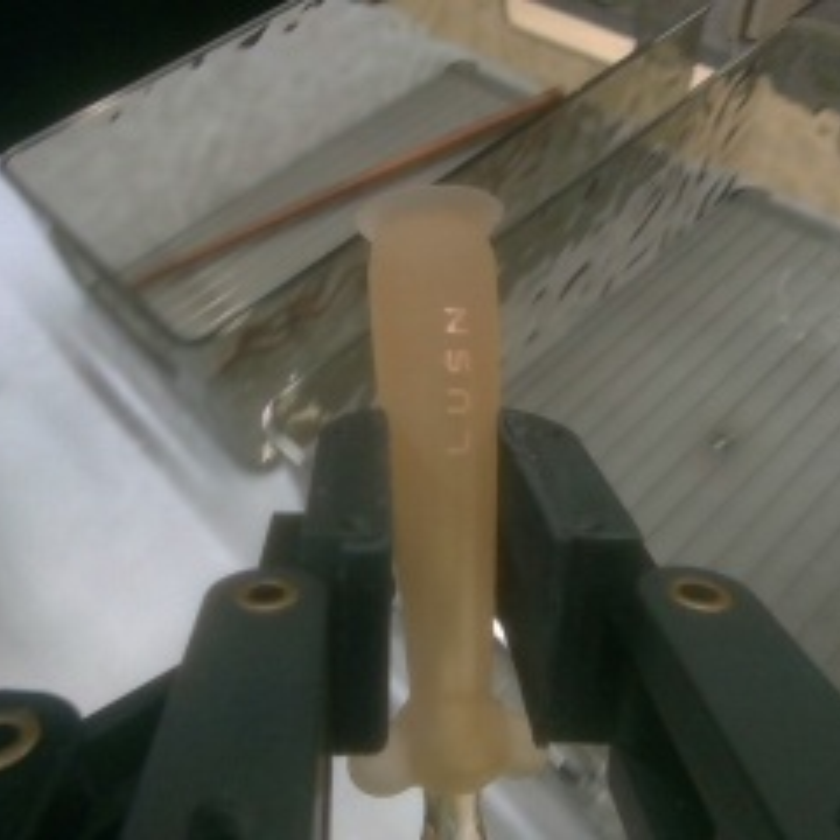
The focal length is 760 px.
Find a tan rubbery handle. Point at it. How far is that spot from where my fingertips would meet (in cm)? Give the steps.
Where the fingertips would meet: at (434, 464), depth ≈ 11.2 cm
Tan rubbery handle: at (460, 743), depth ≈ 8.1 cm
Forward = object depth - fingertip depth = 8.1 - 11.2 = -3.1 cm
Right of the fingertips ≈ 0.0 cm
Down from the fingertips ≈ 2.8 cm
Total distance = √(forward² + right² + down²) = √((-3.1)² + 0.0² + 2.8²) = 4.2 cm
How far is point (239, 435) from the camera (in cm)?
26.8
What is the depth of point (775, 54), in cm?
29.4
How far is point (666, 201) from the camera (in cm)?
30.5
